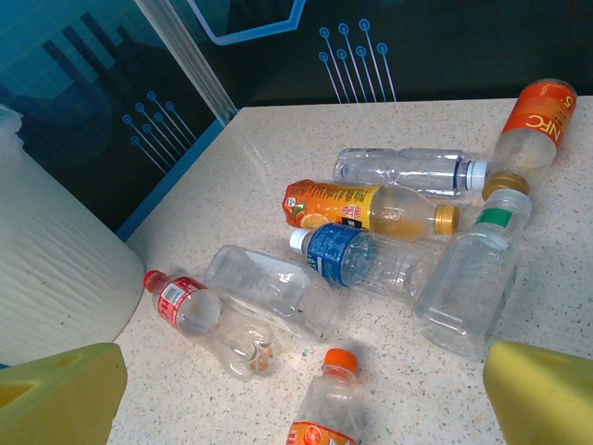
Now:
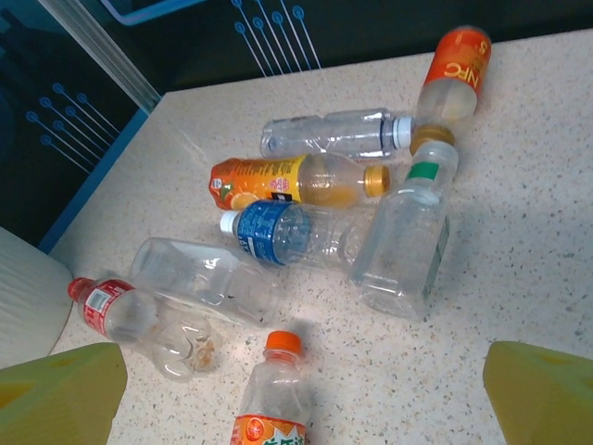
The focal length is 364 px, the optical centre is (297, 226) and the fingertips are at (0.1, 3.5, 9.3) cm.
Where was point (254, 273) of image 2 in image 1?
[321, 291]
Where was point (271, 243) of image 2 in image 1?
[340, 265]
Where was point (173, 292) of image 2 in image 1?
[244, 297]
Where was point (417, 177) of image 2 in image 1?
[488, 222]
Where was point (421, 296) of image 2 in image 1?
[482, 337]
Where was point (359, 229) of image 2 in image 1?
[424, 263]
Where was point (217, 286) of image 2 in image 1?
[289, 299]
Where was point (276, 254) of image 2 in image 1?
[342, 276]
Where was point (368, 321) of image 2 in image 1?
[424, 353]
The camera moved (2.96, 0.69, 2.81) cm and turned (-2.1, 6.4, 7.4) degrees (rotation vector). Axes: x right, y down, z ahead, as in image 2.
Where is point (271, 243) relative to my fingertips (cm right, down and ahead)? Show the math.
Same point in image 1: (340, 265)
Lens distortion: small
With the camera's turn undone = (340, 265) rotated by (2.1, -6.4, -7.4) degrees = (303, 248)
Disparity in x = 303 - 271 = 32 px
Pixels from centre = 303 - 297 = 6 px
Depth = (focal length · move right - pixels from centre · move ahead) / disparity = (364 · 2.96 - 6 · 2.81) / 32 = (1077.44 - 16.86) / 32 = 1060.58 / 32 = 33.1 cm
Right of the camera = (x - centre x) · depth / focal length = (271 - 297) · 33.1 / 364 = -2.4 cm
Down from the camera = (y - centre y) · depth / focal length = (243 - 226) · 33.1 / 364 = 1.5 cm
From the fingertips = (right, down, depth) - fingertips = (-2.4, 1.5, 33.1) - (0.1, 3.5, 9.3) = (-2.5, -2.0, 23.8) cm
If I closed now, would that point be between the fingertips? no
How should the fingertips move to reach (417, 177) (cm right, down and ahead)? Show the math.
Same point in image 1: (488, 222)
Lens distortion: small, but there's too little parallax to triangulate reliably
Depth ≈ 31.9 cm
Right of the camera = (x - centre x) · depth / focal length = (417 - 297) · 31.9 / 364 = 10.5 cm
Down from the camera = (y - centre y) · depth / focal length = (177 - 226) · 31.9 / 364 = -4.3 cm
From the fingertips = (right, down, depth) - fingertips = (10.5, -4.3, 31.9) - (0.1, 3.5, 9.3) = (10.4, -7.8, 22.6) cm
If I closed now, would that point be between the fingertips? no
